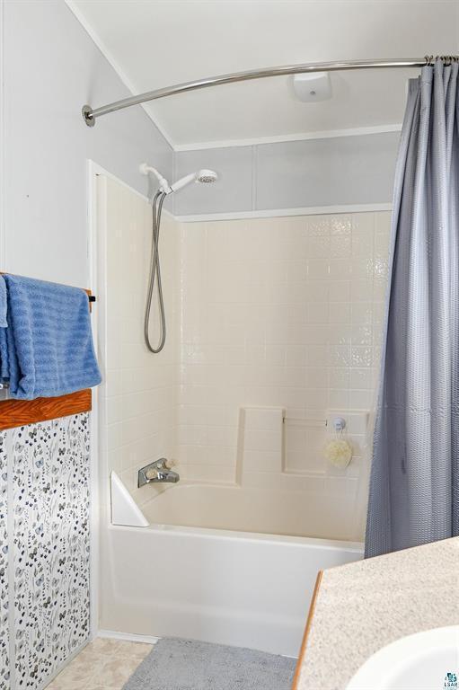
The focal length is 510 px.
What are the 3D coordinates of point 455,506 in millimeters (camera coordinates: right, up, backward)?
(744, -530, -1673)

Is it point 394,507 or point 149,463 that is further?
point 149,463

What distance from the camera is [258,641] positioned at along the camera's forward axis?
2002 mm

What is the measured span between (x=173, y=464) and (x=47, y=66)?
1.90 m

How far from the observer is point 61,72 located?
187cm

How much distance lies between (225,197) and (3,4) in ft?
5.53

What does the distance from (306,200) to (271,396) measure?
1.16m

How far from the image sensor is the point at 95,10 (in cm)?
191

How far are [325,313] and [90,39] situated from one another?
1.77 meters

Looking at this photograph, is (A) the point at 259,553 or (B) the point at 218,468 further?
(B) the point at 218,468

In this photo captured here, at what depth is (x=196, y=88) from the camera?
188cm

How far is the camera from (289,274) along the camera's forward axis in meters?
3.00

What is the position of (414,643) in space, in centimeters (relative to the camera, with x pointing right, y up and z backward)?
(23, -38, -65)

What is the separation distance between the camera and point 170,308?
3.02m

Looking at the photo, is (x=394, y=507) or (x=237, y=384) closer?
(x=394, y=507)

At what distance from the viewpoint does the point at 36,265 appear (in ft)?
5.68

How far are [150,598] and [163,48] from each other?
2.30 m

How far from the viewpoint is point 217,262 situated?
3121mm

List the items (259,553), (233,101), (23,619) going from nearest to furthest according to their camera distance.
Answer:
(23,619)
(259,553)
(233,101)

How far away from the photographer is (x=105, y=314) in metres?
2.17

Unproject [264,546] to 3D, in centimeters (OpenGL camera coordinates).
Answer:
(14, -78, -198)

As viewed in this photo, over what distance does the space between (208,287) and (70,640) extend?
77.2 inches

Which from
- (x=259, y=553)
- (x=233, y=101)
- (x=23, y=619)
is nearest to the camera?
(x=23, y=619)
